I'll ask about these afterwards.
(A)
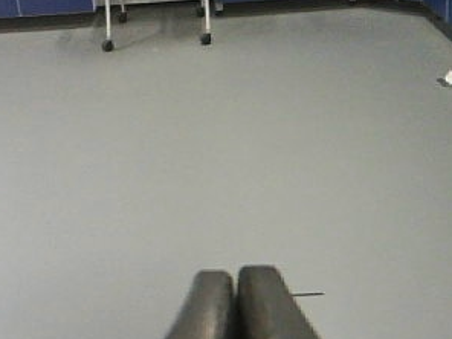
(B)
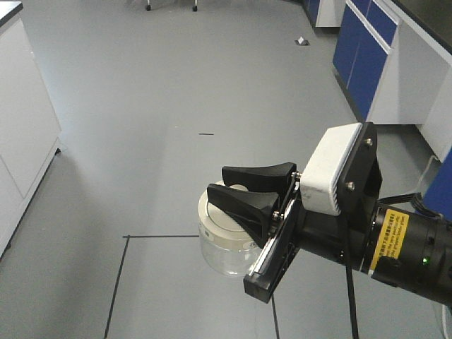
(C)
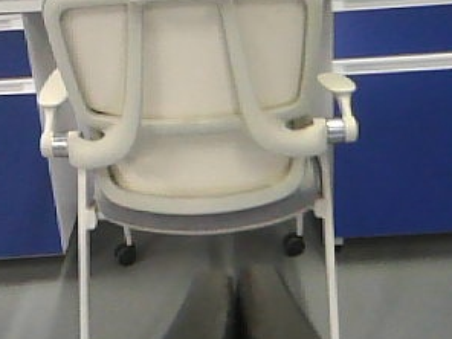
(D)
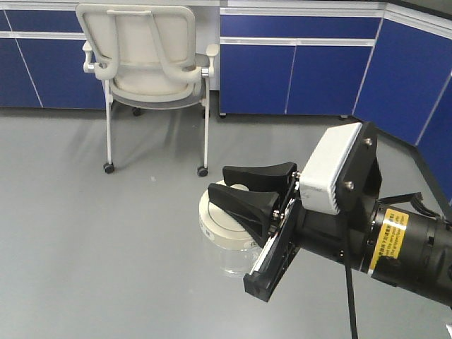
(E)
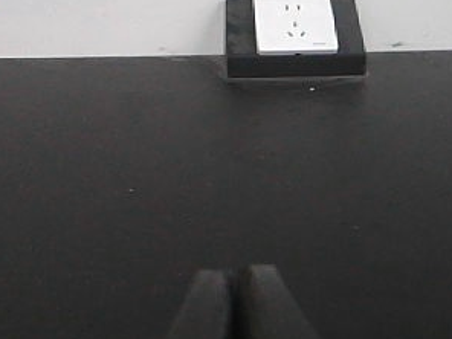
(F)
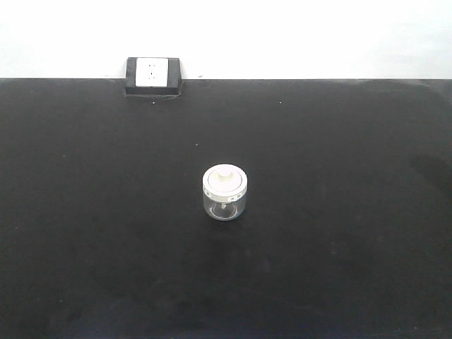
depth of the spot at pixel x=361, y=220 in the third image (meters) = 1.8
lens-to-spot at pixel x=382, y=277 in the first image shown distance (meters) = 1.8
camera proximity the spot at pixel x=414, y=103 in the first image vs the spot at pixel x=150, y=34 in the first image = spot at pixel x=414, y=103 in the first image
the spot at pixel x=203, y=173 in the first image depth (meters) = 2.4
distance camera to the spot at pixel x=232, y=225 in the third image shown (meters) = 1.4
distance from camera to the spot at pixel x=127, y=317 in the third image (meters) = 1.7
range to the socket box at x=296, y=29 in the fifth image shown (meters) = 0.8
